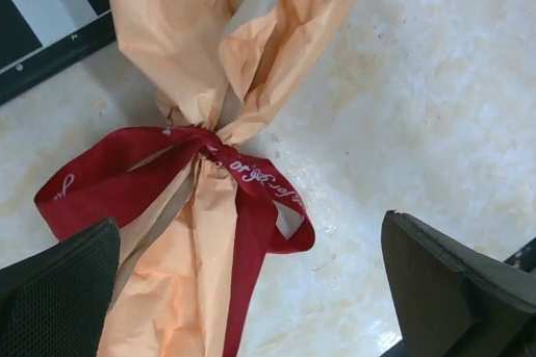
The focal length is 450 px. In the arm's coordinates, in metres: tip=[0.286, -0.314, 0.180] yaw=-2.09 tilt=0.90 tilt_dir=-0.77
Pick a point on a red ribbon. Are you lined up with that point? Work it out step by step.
Red ribbon: at (100, 189)
Where the gripper would land if lowered straight down: (200, 200)
Offset right in the picture ≈ -0.051 m
Offset up in the picture ≈ 0.007 m
Picture right, in the arm's axes = (cos(yaw), sin(yaw)) = (cos(-2.09), sin(-2.09)) = (-0.496, -0.868)
Picture up, in the arm's axes = (-sin(yaw), cos(yaw)) = (0.868, -0.496)
Move = offset right × picture right + offset up × picture up = -0.051 × (-0.496, -0.868) + 0.007 × (0.868, -0.496) = (0.031, 0.041) m
New position = tip + move = (0.286, -0.314) + (0.031, 0.041) = (0.317, -0.273) m
Length of the move = √(0.031² + 0.041²) = 0.051 m
Lined up (within 0.02 m)? 0.051 ≥ 0.02, so no
